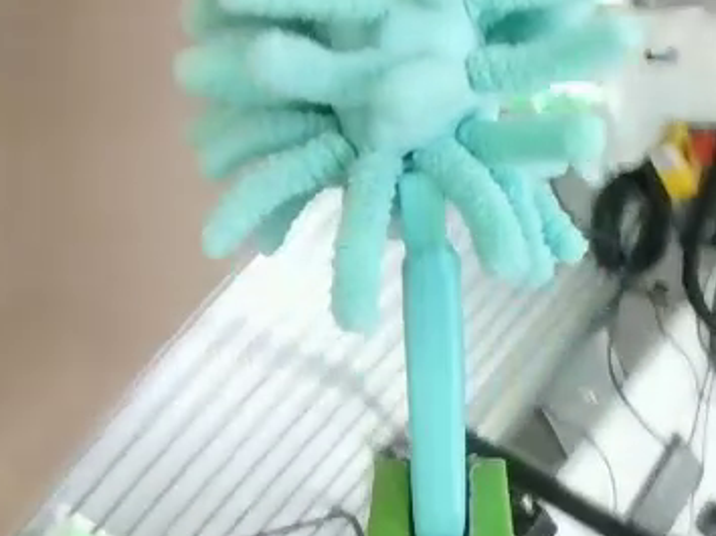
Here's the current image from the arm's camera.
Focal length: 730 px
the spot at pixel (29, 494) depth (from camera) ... 419 mm
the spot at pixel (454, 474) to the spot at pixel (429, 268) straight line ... 35 mm
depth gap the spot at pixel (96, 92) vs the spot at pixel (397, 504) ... 264 mm
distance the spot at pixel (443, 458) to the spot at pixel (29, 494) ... 391 mm
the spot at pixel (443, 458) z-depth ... 119 mm
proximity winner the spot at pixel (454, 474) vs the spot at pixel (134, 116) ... The spot at pixel (454, 474)
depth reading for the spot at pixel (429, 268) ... 114 mm
